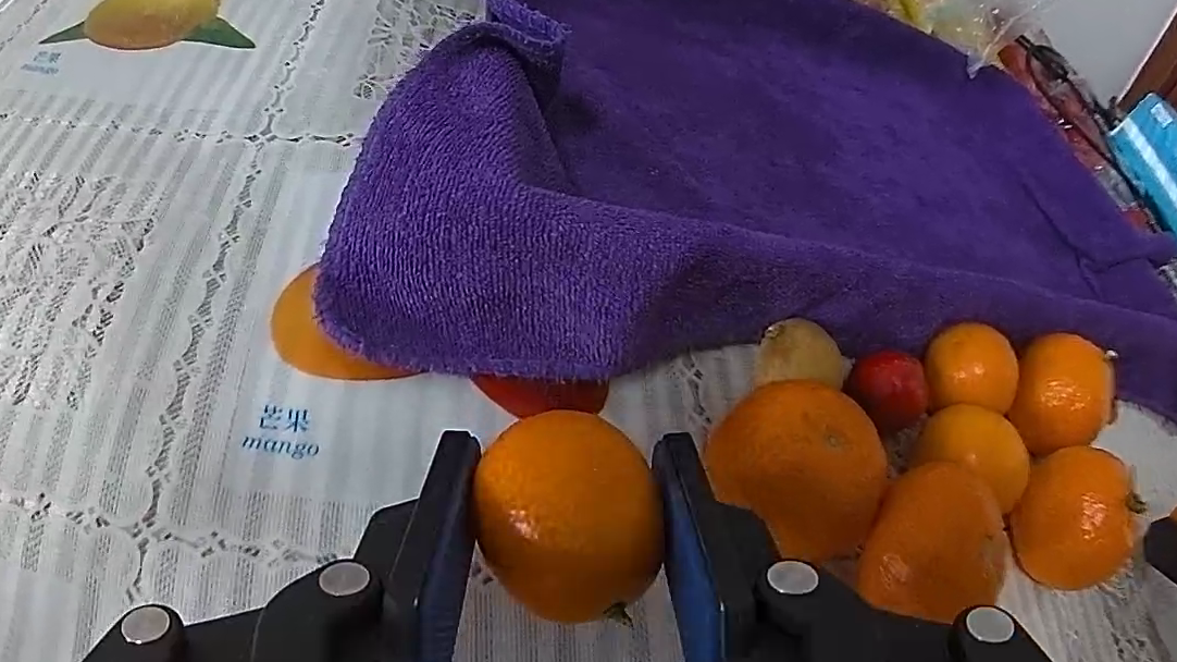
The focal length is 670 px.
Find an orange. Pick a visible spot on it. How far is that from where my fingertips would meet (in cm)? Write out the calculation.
Where the fingertips would meet: at (564, 456), depth: about 13.1 cm
Orange: at (569, 514), depth: about 9.1 cm
Ahead = object depth - fingertip depth = 9.1 - 13.1 = -4.0 cm
Right of the fingertips: about 0.1 cm
Down from the fingertips: about -0.2 cm
Distance = sqrt(ahead^2 + right^2 + down^2) = sqrt((-4.0)^2 + 0.1^2 + (-0.2)^2) = 4.0 cm
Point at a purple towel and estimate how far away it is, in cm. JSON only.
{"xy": [741, 158], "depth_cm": 23.3}
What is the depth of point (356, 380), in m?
0.14
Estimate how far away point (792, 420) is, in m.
0.13
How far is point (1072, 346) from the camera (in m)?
0.17
